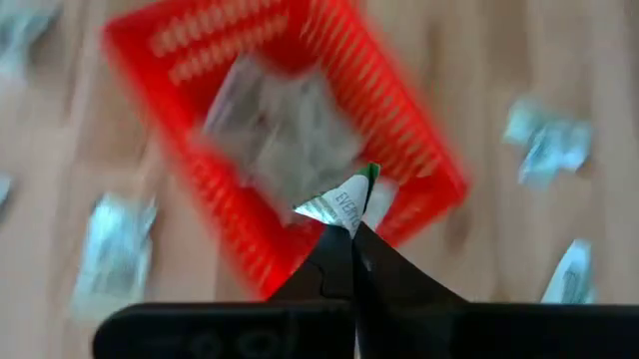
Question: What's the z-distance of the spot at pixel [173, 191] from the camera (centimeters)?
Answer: Estimated at 18.8 centimeters.

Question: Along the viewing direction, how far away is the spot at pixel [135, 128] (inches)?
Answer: Around 7.5 inches.

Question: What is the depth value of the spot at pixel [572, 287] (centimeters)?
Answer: Its depth is about 21.7 centimeters.

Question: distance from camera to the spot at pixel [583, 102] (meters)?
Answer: Approximately 0.248 meters.

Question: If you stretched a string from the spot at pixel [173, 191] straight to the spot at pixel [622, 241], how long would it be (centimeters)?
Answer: ~31.3 centimeters

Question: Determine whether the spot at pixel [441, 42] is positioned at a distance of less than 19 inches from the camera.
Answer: Yep

